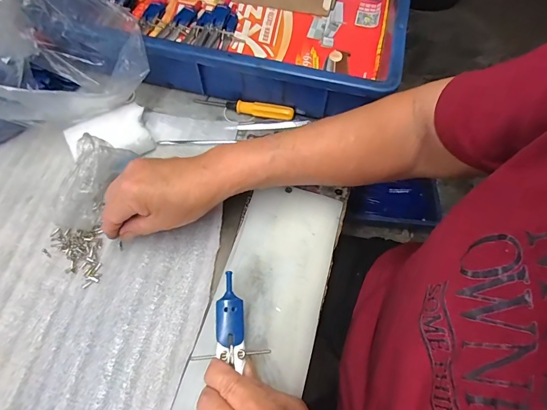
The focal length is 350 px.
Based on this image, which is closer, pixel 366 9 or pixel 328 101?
pixel 328 101

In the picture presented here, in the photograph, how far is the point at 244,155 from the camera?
0.967ft

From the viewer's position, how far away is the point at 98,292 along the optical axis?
1.026 feet

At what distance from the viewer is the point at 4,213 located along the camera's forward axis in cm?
34.9

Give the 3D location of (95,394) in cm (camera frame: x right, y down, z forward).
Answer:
(-13.9, 14.8, 27.5)

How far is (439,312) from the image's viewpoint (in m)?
0.22

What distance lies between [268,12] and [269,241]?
0.37 m

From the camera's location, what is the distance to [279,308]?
0.30 m

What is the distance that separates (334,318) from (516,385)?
0.30m

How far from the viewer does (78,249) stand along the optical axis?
13.02 inches

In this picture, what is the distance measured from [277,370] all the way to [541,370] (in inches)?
7.05

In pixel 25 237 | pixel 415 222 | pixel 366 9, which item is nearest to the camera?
pixel 25 237

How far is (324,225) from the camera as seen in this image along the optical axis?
0.35 meters

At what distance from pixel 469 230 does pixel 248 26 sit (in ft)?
1.39

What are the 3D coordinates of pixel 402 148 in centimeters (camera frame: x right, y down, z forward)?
(10.9, -4.8, 29.6)

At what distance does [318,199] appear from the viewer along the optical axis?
359 millimetres

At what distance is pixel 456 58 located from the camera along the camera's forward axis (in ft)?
5.23

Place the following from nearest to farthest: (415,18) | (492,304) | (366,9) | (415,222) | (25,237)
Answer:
(492,304)
(25,237)
(366,9)
(415,222)
(415,18)

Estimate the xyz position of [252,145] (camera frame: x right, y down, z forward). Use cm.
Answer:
(-1.8, -5.1, 30.1)

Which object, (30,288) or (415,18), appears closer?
(30,288)

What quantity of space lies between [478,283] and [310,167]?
0.503 feet

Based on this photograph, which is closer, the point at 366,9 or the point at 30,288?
the point at 30,288

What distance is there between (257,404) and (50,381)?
0.18 m
